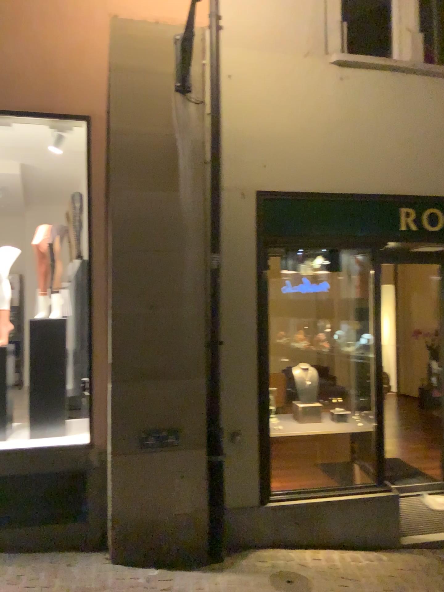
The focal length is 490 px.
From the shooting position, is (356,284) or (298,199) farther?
(356,284)

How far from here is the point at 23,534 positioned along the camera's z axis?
3.43 meters

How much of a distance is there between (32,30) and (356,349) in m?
3.85

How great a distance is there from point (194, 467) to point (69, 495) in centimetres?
96

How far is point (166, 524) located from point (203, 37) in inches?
143

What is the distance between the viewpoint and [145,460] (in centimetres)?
349

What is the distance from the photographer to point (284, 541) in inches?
152

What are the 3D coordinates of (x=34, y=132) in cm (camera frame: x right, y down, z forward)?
(-141, -120, 372)

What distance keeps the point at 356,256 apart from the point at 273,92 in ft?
4.96

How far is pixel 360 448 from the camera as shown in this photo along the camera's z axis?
4.48 metres

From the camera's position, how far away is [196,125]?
3.73m

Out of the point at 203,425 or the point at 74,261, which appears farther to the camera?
the point at 74,261

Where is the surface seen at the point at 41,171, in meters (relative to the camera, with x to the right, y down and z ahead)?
(-1.79, -1.18, 4.89)

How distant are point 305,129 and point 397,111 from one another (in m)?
0.85

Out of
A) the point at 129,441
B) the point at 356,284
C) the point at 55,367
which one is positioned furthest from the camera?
the point at 356,284

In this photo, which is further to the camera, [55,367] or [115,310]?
[55,367]

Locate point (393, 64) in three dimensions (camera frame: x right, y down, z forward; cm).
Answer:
(145, -190, 415)

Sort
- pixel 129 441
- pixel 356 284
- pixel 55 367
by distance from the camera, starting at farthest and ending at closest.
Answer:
pixel 356 284 → pixel 55 367 → pixel 129 441

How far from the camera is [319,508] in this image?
3.95 metres

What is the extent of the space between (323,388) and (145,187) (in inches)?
100

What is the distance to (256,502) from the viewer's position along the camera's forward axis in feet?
12.6

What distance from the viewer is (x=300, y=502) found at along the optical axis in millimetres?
3914

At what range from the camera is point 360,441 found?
175 inches
